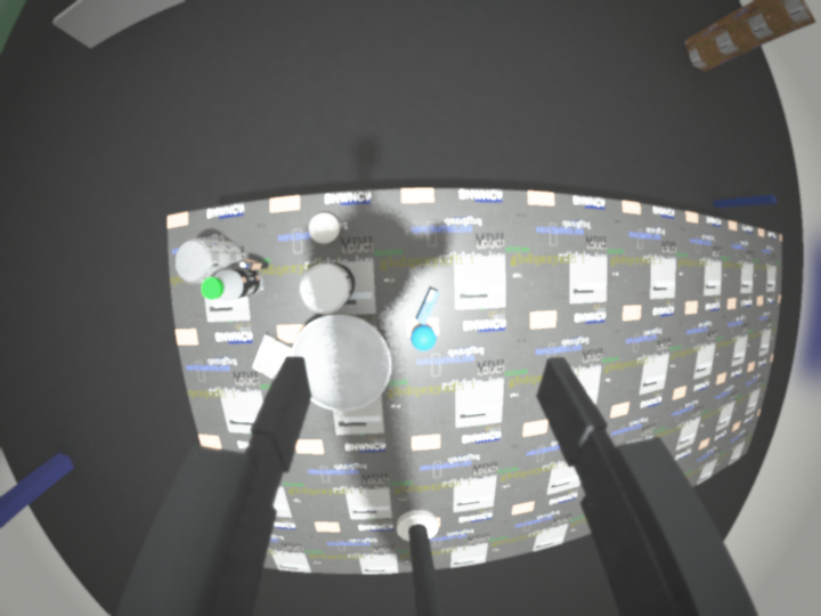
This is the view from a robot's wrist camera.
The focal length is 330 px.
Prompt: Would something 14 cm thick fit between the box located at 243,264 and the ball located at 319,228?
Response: No

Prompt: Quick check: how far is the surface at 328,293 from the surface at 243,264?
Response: Approx. 15 cm

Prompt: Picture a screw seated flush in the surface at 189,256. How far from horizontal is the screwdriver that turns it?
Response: Approx. 90 degrees

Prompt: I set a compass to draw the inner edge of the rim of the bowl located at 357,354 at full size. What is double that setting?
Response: Approx. 16 cm

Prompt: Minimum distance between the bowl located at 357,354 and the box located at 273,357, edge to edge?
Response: Approx. 1 cm

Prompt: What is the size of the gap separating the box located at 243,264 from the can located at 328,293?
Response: Approx. 9 cm

